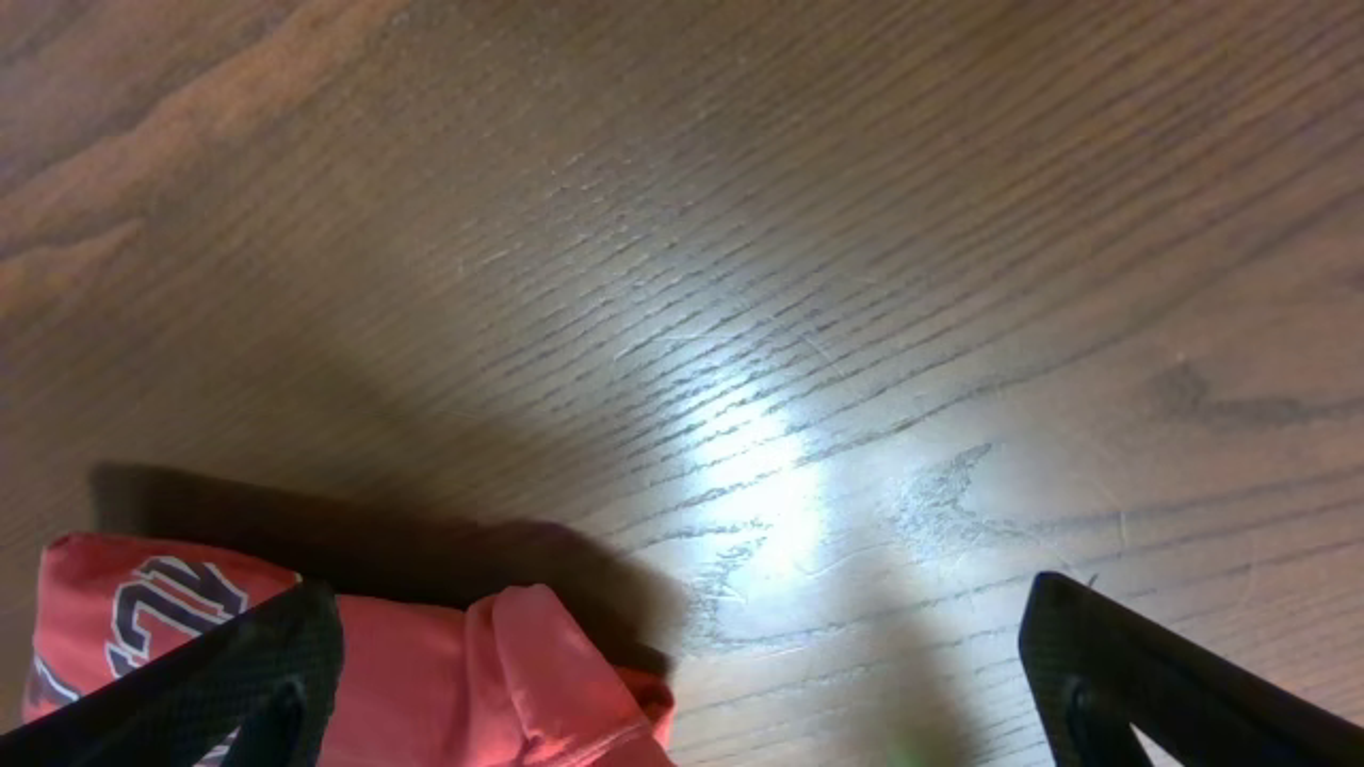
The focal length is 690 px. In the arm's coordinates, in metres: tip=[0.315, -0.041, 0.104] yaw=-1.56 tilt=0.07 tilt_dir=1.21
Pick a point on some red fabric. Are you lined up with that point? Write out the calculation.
Red fabric: pixel (480, 689)
Going straight down, the gripper lands at: (703, 342)
Offset right in the picture ≈ -0.067 m
Offset up in the picture ≈ -0.105 m
Picture right, in the arm's axes = (cos(yaw), sin(yaw)) = (cos(-1.56), sin(-1.56)) = (0.011, -1.000)
Picture up, in the arm's axes = (-sin(yaw), cos(yaw)) = (1.000, 0.011)
Move = offset right × picture right + offset up × picture up = -0.067 × (0.011, -1.000) + (-0.105) × (1.000, 0.011) = (-0.106, 0.066) m
Goal = tip + move = (0.315, -0.041) + (-0.106, 0.066) = (0.209, 0.025) m
Length of the move = √((-0.106)² + 0.066²) = 0.125 m
Lined up (within 0.02 m)? 0.125 ≥ 0.02, so no
